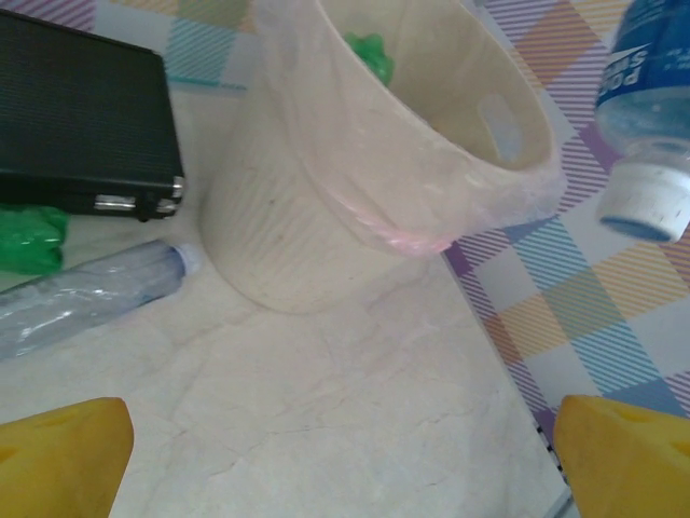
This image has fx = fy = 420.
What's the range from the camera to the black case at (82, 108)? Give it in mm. roughly 405 mm
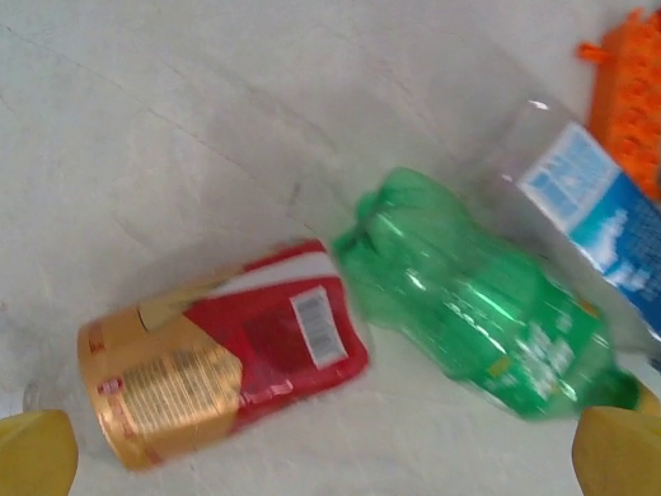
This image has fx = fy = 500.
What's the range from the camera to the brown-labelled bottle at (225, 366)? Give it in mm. roughly 160 mm
